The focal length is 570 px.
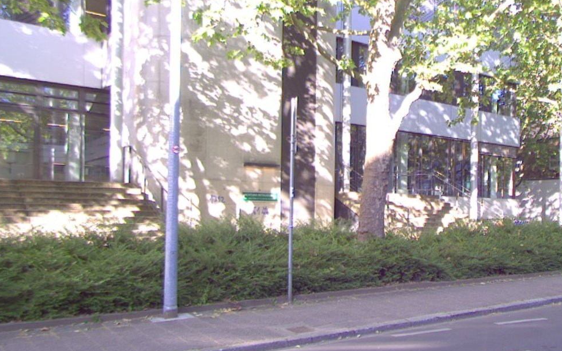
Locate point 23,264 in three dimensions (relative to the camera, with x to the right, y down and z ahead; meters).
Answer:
(-3.45, 1.18, 8.37)

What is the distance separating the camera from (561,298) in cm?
1019

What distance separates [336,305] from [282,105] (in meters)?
11.1

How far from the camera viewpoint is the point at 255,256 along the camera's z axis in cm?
981

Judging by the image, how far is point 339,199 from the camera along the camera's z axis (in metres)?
21.1

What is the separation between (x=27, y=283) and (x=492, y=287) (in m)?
8.09

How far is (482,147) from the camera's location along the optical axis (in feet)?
103

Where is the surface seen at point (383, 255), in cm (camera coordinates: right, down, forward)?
(192, 145, 1056)

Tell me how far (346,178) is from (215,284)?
1285cm

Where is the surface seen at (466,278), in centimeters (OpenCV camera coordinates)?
(392, 209, 1163)

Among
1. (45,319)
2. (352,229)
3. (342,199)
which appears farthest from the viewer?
(342,199)

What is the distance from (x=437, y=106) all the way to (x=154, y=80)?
1683cm

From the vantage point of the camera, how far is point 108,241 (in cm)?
966

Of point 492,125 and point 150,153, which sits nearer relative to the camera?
point 150,153

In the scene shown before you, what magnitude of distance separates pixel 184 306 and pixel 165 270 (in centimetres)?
60

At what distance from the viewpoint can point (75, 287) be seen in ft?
25.9

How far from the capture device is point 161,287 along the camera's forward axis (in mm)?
8516

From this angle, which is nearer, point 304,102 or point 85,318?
point 85,318

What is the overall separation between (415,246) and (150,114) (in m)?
9.27

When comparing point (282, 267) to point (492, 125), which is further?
point (492, 125)

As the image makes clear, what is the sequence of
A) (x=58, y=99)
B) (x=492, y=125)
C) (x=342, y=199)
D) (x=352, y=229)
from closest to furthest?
(x=352, y=229), (x=342, y=199), (x=58, y=99), (x=492, y=125)

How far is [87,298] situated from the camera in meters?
8.02

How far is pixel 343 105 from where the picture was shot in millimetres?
21586
